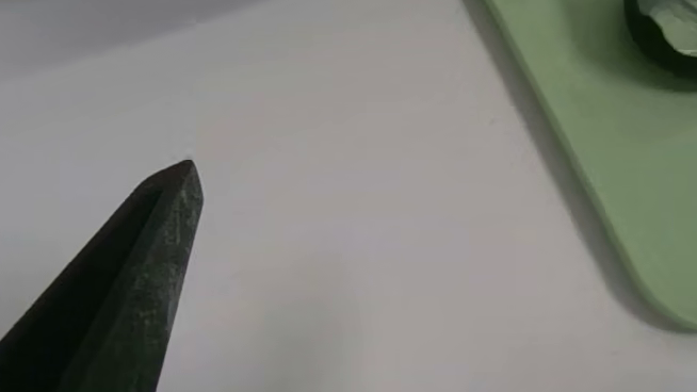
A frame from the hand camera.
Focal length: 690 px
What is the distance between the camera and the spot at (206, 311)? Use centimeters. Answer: The camera is 27.6 centimeters from the spot at (206, 311).
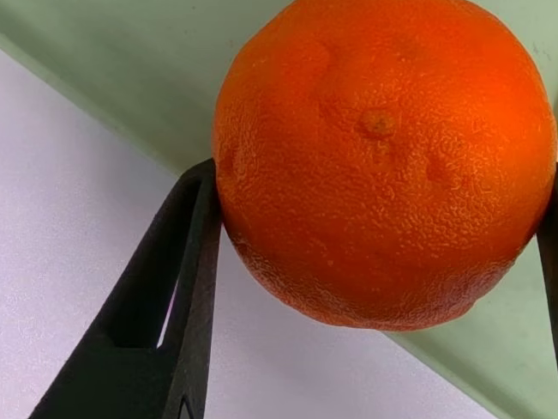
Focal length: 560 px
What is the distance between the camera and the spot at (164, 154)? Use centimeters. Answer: The camera is 15.8 centimeters from the spot at (164, 154).
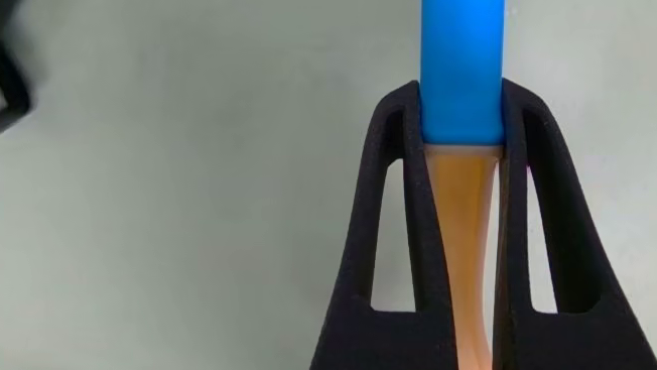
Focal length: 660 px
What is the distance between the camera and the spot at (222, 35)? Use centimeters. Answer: The camera is 21.2 centimeters from the spot at (222, 35).
